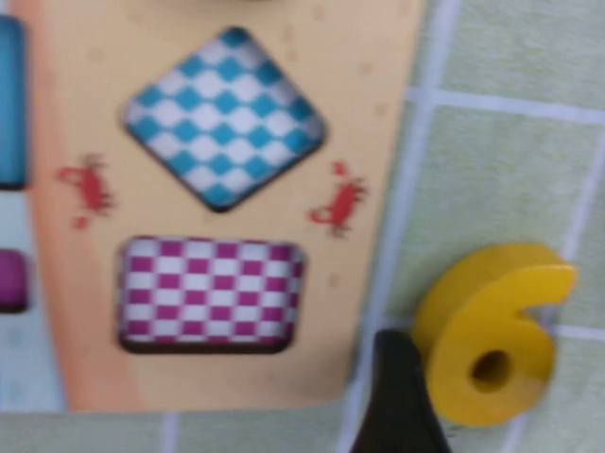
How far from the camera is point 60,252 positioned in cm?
10.1

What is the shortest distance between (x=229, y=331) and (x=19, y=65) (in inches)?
2.39

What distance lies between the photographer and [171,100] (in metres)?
0.10

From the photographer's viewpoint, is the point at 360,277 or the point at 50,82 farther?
the point at 360,277

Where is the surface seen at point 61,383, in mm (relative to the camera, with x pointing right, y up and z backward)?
(-46, -29, -110)

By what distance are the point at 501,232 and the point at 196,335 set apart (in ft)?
0.22

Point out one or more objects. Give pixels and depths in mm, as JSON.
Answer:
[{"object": "purple-checked rectangle", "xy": [210, 293], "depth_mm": 113}, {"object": "blue-checked diamond", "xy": [224, 115], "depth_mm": 100}]

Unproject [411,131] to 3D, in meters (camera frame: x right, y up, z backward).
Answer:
(0.020, 0.019, -0.108)

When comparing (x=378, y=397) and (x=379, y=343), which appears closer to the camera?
(x=378, y=397)

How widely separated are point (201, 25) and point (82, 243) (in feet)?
0.14

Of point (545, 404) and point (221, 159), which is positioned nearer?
point (221, 159)

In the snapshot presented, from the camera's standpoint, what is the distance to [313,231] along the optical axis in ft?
0.35

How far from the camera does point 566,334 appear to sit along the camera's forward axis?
0.13m

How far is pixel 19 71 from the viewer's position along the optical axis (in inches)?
3.55

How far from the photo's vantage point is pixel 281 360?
0.12 metres

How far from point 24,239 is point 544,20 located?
0.327 ft

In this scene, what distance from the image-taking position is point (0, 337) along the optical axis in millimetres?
105

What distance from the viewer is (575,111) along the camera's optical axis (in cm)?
11.2
